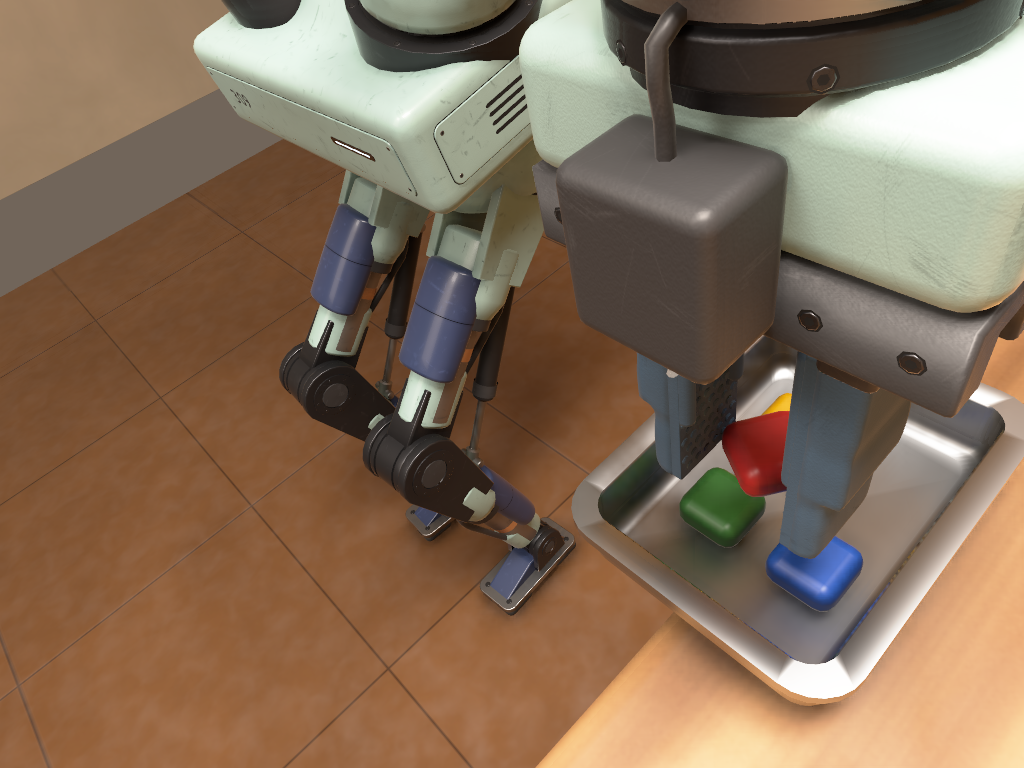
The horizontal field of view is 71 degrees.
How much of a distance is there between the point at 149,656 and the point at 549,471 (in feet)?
2.37

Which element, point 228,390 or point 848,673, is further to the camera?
point 228,390

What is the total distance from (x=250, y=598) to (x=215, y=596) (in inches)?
2.66

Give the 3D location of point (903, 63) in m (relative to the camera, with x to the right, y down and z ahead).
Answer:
(0.051, -0.042, 0.094)

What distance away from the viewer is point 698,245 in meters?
0.10

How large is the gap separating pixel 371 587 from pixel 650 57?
3.815 ft

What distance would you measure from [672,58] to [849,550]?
0.587 ft

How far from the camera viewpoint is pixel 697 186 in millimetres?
105

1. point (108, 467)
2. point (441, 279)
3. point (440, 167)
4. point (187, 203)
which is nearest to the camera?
point (440, 167)

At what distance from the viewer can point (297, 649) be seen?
1120 mm

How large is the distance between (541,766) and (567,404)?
114.5 centimetres

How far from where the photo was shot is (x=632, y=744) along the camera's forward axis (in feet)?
0.71

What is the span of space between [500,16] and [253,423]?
3.780 feet

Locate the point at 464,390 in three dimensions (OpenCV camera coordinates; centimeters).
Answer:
(-9.5, 1.3, 143.7)

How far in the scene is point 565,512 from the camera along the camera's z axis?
119.6cm

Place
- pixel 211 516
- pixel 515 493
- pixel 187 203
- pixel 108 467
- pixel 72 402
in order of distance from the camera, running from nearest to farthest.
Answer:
pixel 515 493 < pixel 211 516 < pixel 108 467 < pixel 72 402 < pixel 187 203

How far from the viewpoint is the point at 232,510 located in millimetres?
1340

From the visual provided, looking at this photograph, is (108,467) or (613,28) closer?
(613,28)

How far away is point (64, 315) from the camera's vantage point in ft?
6.31

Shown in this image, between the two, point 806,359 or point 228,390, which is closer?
point 806,359

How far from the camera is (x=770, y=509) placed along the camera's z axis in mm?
257

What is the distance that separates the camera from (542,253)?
1.70 meters

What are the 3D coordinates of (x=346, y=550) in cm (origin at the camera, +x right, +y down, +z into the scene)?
(-28.4, 28.6, 122.9)
